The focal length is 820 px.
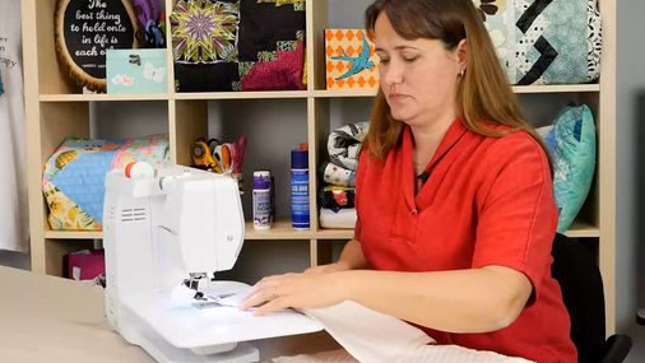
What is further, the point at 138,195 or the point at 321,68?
the point at 321,68

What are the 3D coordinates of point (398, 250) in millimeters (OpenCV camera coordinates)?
(157, 142, 1698)

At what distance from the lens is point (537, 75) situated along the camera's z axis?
255 centimetres

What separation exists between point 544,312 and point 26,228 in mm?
2109

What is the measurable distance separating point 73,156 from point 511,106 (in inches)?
67.5

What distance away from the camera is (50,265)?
9.54 feet

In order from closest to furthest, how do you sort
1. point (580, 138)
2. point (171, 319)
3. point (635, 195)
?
point (171, 319) < point (580, 138) < point (635, 195)

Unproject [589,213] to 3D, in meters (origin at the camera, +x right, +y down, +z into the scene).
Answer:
(0.88, 0.11, 2.72)

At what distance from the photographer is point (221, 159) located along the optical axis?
281cm

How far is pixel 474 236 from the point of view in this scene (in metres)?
1.60

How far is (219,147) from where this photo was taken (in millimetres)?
2812

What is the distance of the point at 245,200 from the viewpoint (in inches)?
121

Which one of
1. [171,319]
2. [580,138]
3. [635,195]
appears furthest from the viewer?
[635,195]

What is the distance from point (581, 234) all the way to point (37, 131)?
6.05 ft

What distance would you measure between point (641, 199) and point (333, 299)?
2.04 meters

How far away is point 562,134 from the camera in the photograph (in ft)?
8.52

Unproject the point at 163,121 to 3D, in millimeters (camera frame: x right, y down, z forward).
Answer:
(-611, -231, 3158)

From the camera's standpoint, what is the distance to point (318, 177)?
2.72 metres

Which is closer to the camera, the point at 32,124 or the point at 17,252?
the point at 32,124

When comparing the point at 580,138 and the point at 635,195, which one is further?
the point at 635,195

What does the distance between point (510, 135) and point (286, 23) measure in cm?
123

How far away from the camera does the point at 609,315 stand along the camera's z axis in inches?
103

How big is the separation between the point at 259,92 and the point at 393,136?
950mm
